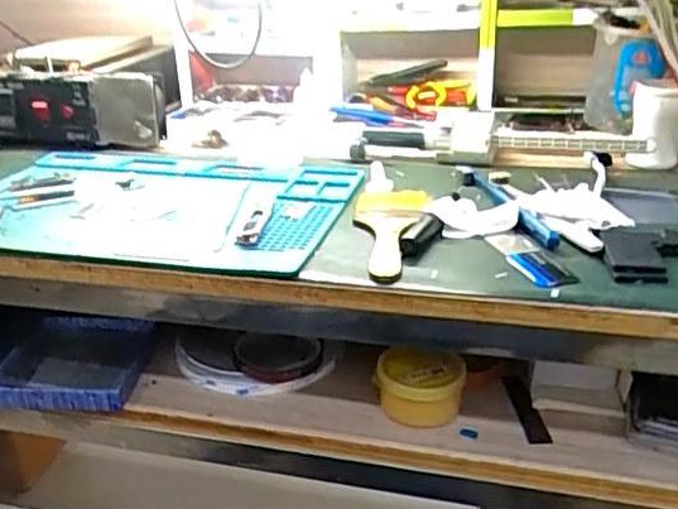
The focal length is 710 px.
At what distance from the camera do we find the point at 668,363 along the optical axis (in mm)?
494

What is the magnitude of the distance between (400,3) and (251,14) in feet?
0.67

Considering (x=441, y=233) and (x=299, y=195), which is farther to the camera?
(x=299, y=195)

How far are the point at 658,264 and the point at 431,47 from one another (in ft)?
1.76

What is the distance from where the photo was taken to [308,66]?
88.2 centimetres

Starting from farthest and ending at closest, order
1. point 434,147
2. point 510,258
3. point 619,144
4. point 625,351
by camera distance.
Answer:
point 434,147, point 619,144, point 510,258, point 625,351

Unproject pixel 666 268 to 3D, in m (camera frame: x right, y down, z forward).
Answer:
(0.234, 0.010, 0.516)

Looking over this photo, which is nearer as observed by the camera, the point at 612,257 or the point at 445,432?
the point at 612,257

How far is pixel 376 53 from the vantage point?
1.02m

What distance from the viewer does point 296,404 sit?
2.096ft

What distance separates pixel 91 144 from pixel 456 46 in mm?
482

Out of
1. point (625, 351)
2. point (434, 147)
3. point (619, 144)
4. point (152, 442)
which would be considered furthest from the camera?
point (434, 147)

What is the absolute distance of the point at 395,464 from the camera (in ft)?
1.94

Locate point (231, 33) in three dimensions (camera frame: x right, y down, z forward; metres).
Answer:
(-0.151, -0.311, 1.001)

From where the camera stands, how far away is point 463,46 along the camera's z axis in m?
0.94

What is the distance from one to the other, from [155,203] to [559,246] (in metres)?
0.37

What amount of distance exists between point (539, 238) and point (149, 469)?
3.791 ft

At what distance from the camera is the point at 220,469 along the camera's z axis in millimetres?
1411

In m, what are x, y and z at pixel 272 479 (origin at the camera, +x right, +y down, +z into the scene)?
(-0.131, 0.440, 1.378)

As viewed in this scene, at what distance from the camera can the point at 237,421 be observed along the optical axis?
61.6 centimetres

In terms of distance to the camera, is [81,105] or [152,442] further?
[81,105]

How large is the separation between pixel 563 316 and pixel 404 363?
0.17 metres

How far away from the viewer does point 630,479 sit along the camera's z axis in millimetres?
549
